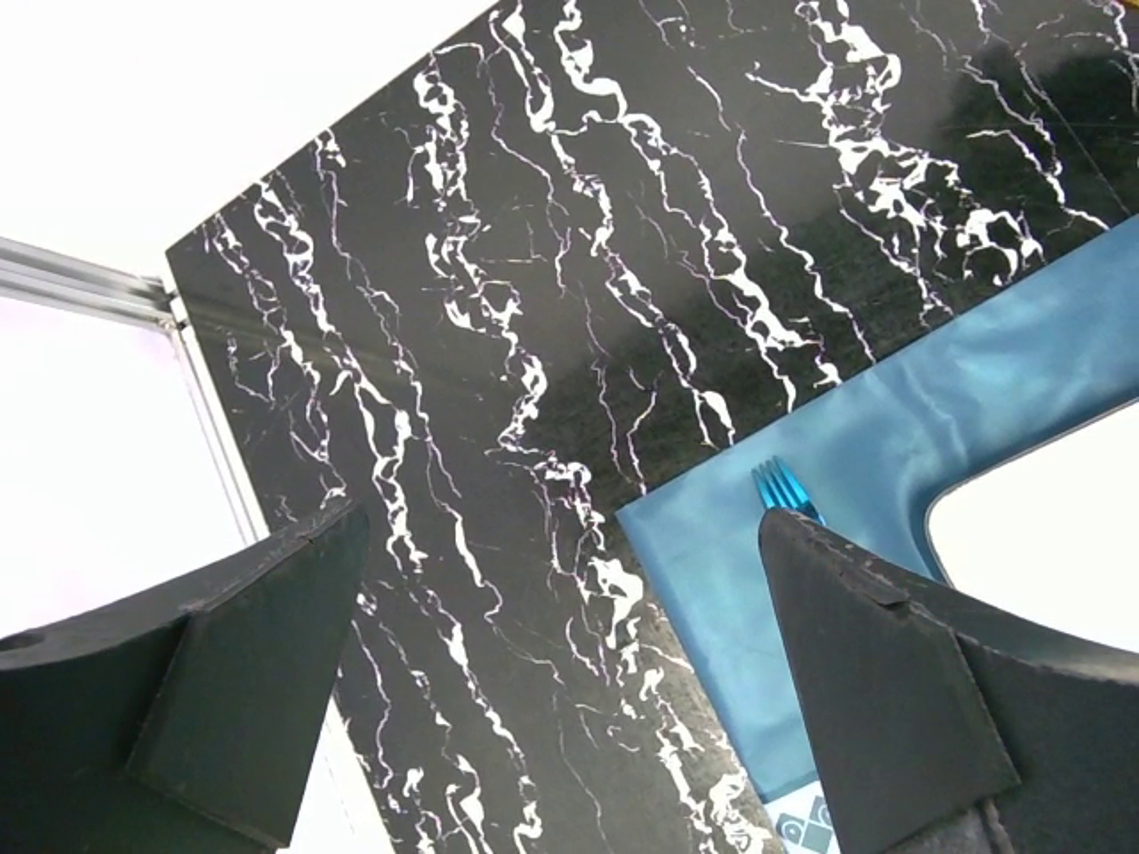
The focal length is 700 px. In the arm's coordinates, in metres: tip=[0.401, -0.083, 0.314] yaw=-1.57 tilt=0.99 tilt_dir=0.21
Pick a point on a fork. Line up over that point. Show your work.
Fork: at (780, 490)
Where the gripper would land: (711, 509)
Error right in the image ≈ 0.042 m
Error up in the image ≈ 0.013 m
Image right, in the arm's axes = (cos(yaw), sin(yaw)) = (cos(-1.57), sin(-1.57)) = (0.001, -1.000)
Image up, in the arm's axes = (-sin(yaw), cos(yaw)) = (1.000, 0.001)
Move = error right × image right + error up × image up = 0.042 × (0.001, -1.000) + 0.013 × (1.000, 0.001) = (0.013, -0.042) m
New position = tip + move = (0.401, -0.083) + (0.013, -0.042) = (0.414, -0.125) m
Distance to move = √(0.013² + (-0.042)²) = 0.044 m
Lined up before moving (within 0.02 m)? 0.044 ≥ 0.02, so no
